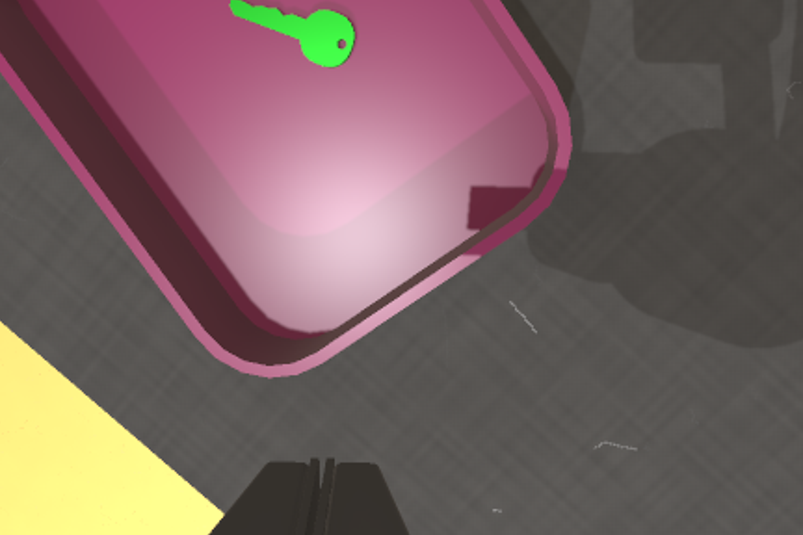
In 3D, how far are the fingertips from the key?
a. 6.8 in
b. 9.9 in
c. 20.6 in
d. 14.3 in
=> b
Relative to my gripper, is the tray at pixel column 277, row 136 on the left or the right?
a. right
b. left
=> b
In which lateral direction, left or right, does pixel column 709, row 101 sit relative to the gripper?
a. right
b. left
=> a
Tell me how far the end effector's fingertips are from pixel column 389, row 15.
a. 6.5 in
b. 9.9 in
c. 4.3 in
=> b
